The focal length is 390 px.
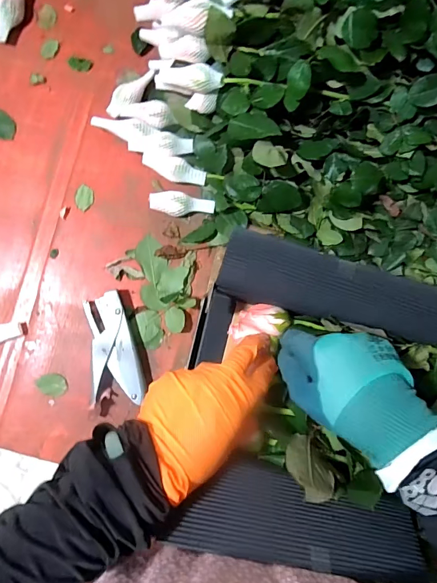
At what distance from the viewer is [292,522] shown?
0.990 ft

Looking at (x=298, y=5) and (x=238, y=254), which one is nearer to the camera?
(x=238, y=254)

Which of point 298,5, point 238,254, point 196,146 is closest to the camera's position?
point 238,254

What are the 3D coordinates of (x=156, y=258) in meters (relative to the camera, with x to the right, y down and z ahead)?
(-0.084, -0.044, 0.519)

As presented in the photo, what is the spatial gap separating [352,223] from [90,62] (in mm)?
421

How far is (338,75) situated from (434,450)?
408 mm

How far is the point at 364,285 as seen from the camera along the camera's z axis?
0.324 meters

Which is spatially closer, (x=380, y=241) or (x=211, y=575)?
(x=211, y=575)

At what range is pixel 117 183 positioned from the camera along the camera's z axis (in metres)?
0.527

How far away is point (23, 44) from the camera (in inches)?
20.68

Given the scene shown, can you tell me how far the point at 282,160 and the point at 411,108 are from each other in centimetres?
16.4

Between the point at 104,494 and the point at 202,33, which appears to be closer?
the point at 104,494

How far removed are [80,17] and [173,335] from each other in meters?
0.464

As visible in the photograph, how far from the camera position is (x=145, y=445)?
273 millimetres

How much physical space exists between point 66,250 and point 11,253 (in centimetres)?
7.3

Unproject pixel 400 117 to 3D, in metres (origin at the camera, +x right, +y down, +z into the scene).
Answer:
(0.221, -0.212, 0.469)

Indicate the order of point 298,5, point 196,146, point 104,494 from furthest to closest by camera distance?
point 196,146
point 298,5
point 104,494

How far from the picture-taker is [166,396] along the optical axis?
0.302 meters

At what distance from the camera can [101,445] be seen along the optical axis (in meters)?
0.279

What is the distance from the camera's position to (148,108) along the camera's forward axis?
51.0cm

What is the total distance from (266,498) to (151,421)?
117 millimetres

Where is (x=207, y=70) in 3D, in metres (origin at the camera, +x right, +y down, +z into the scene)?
(-0.013, -0.268, 0.467)

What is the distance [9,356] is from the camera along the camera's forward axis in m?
0.500
